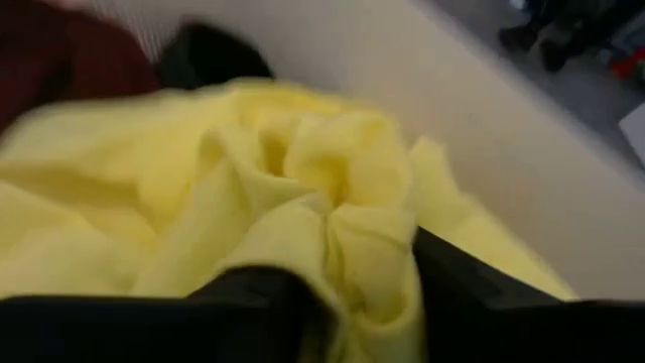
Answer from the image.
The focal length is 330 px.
Question: my fingertips and the yellow garment at [359, 251], less than 6 cm apart? Answer yes or no.
Answer: Yes.

